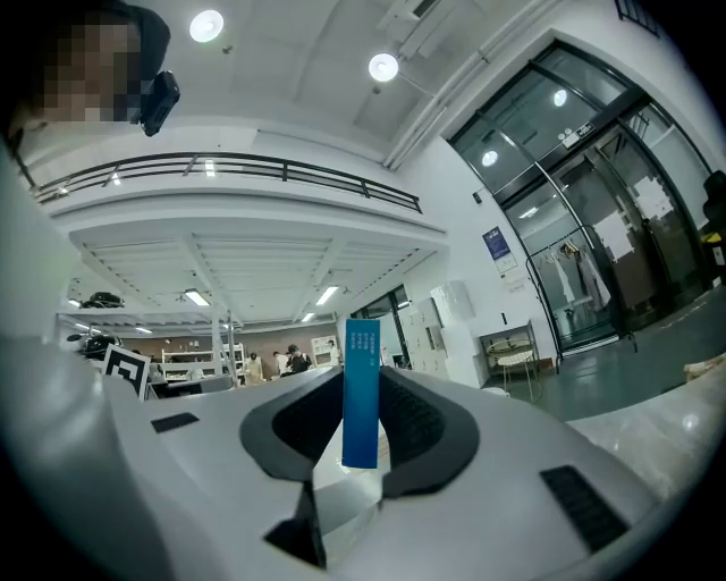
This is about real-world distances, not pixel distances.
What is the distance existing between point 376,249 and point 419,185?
1789 millimetres

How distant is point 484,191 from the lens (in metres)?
2.133

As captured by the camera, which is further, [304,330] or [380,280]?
[304,330]

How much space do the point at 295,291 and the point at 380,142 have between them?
4.114 metres

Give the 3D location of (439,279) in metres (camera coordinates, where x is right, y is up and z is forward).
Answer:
(1.367, 0.124, 2.939)

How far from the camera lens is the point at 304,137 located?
2508 mm

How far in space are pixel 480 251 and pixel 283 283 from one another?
11.505 ft

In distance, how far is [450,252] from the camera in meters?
2.731

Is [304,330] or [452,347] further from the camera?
[304,330]

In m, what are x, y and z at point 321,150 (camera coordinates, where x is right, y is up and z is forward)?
(-0.773, 2.521, 2.648)

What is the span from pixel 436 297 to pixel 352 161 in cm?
297.8

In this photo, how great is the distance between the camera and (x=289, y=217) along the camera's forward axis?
1.466 meters

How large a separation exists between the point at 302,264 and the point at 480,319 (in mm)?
2969

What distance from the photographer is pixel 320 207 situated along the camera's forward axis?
1682mm

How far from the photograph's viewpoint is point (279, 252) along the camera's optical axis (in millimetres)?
2247

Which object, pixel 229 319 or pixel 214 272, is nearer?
pixel 229 319

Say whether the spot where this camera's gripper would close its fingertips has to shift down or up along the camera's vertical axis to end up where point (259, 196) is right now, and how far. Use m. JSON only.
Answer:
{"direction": "up", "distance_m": 0.904}

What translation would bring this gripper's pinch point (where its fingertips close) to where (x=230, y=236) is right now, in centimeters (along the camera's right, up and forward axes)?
(-152.9, 63.3, 155.8)

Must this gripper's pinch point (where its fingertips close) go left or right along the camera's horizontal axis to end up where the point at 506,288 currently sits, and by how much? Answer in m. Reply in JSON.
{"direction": "right", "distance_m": 1.995}

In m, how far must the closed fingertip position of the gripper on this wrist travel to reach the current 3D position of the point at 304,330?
6.431

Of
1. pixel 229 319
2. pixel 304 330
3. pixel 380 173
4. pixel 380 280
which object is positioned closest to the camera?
pixel 229 319

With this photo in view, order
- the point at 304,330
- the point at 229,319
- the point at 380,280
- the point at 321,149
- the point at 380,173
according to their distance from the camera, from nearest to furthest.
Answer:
the point at 229,319, the point at 321,149, the point at 380,173, the point at 380,280, the point at 304,330

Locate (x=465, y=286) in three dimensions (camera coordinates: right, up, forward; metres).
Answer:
(1.641, 0.002, 2.527)

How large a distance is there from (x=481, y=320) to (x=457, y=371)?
847mm

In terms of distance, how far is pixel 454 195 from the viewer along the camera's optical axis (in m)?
2.574

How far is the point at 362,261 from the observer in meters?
3.181

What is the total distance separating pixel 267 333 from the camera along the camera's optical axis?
5401mm
